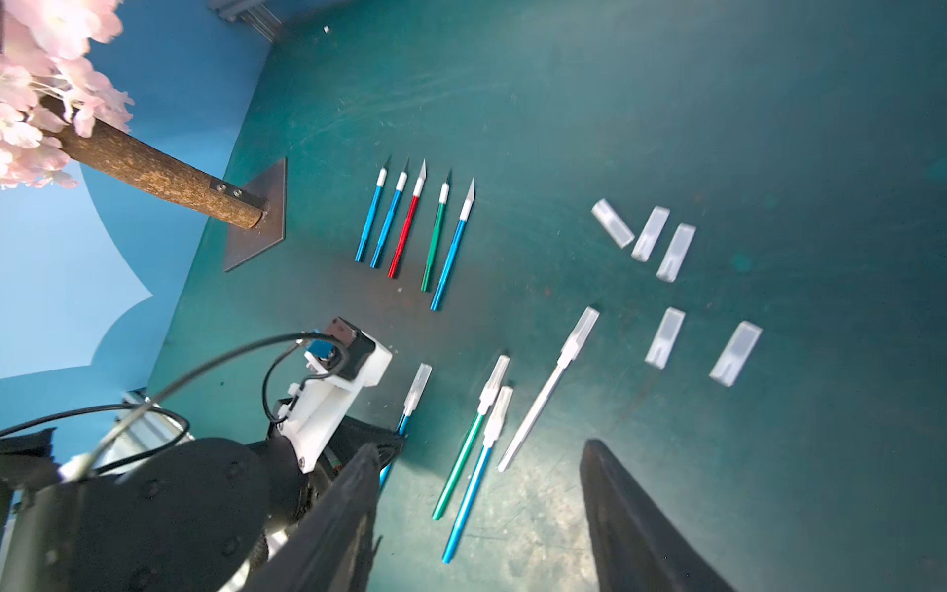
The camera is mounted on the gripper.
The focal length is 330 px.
the translucent whitish plastic cap at (422,375) forward separation from fingertips along the gripper's pointing direction: 19 centimetres
L/R of the translucent whitish plastic cap at (422,375) w.r.t. gripper: left
